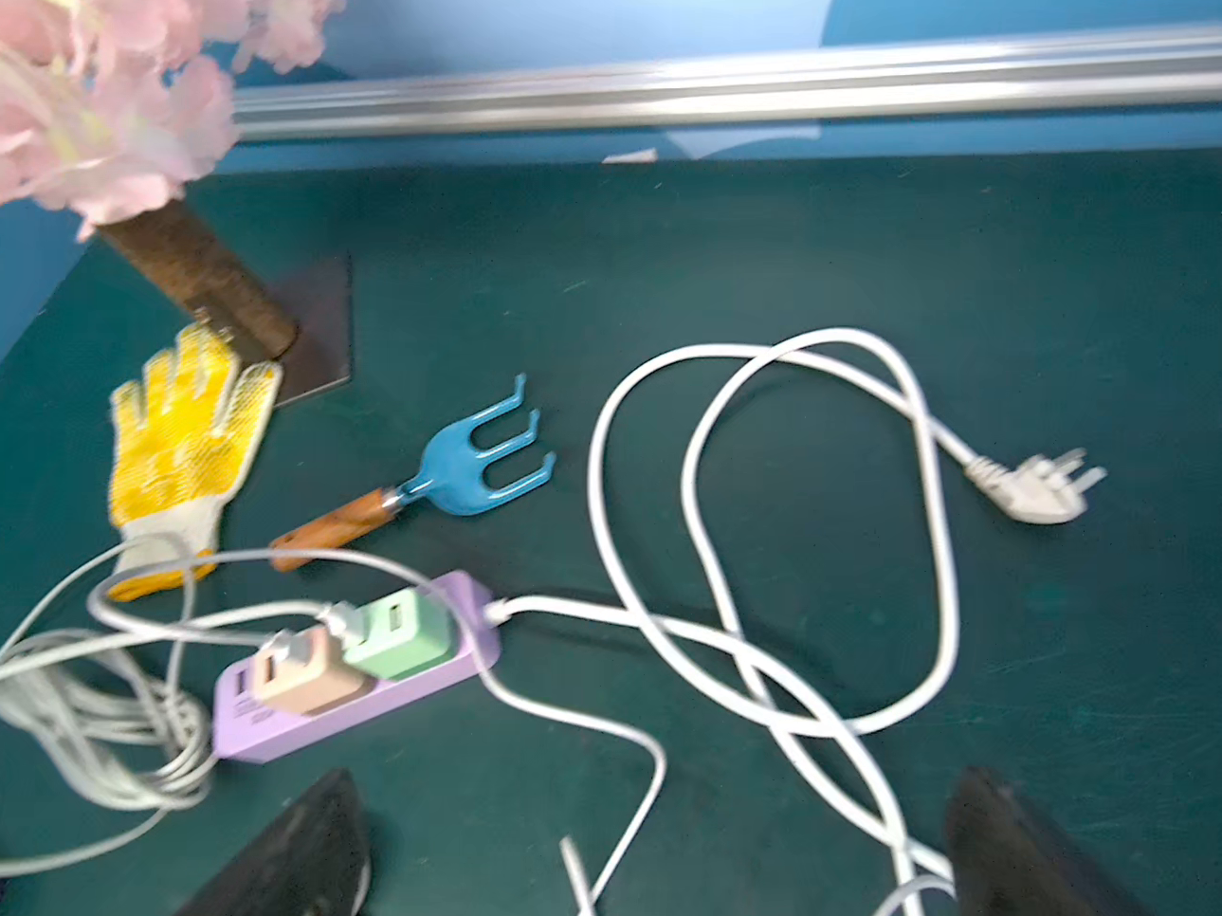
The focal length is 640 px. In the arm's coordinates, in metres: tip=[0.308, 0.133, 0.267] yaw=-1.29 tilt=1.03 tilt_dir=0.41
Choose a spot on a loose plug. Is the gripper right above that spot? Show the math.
Loose plug: pixel (1037, 493)
Where the gripper would land: (753, 857)
Gap right in the image ~ 0.165 m
Gap up in the image ~ 0.155 m
Image right, in the arm's axes = (cos(yaw), sin(yaw)) = (cos(-1.29), sin(-1.29)) = (0.277, -0.961)
Image up, in the arm's axes = (-sin(yaw), cos(yaw)) = (0.961, 0.277)
Move = gap right * image right + gap up * image up = 0.165 * (0.277, -0.961) + 0.155 * (0.961, 0.277) = (0.195, -0.116) m
Goal = tip + move = (0.308, 0.133) + (0.195, -0.116) = (0.503, 0.017) m
Length of the move = sqrt(0.195**2 + (-0.116)**2) = 0.227 m
Lined up (within 0.02 m)? 0.227 >= 0.02, so no
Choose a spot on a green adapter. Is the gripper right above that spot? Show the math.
Green adapter: pixel (396, 635)
Where the gripper would land: (753, 857)
Gap right in the image ~ -0.168 m
Gap up in the image ~ 0.087 m
Image right, in the arm's axes = (cos(yaw), sin(yaw)) = (cos(-1.29), sin(-1.29)) = (0.277, -0.961)
Image up, in the arm's axes = (-sin(yaw), cos(yaw)) = (0.961, 0.277)
Move = gap right * image right + gap up * image up = -0.168 * (0.277, -0.961) + 0.087 * (0.961, 0.277) = (0.037, 0.186) m
Goal = tip + move = (0.308, 0.133) + (0.037, 0.186) = (0.345, 0.319) m
Length of the move = sqrt(0.037**2 + 0.186**2) = 0.190 m
Lined up (within 0.02 m)? 0.190 >= 0.02, so no
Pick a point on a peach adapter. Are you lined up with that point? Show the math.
Peach adapter: pixel (305, 676)
Where the gripper would land: (753, 857)
Gap right in the image ~ -0.213 m
Gap up in the image ~ 0.070 m
Image right, in the arm's axes = (cos(yaw), sin(yaw)) = (cos(-1.29), sin(-1.29)) = (0.277, -0.961)
Image up, in the arm's axes = (-sin(yaw), cos(yaw)) = (0.961, 0.277)
Move = gap right * image right + gap up * image up = -0.213 * (0.277, -0.961) + 0.070 * (0.961, 0.277) = (0.008, 0.224) m
Goal = tip + move = (0.308, 0.133) + (0.008, 0.224) = (0.316, 0.357) m
Length of the move = sqrt(0.008**2 + 0.224**2) = 0.224 m
Lined up (within 0.02 m)? 0.224 >= 0.02, so no
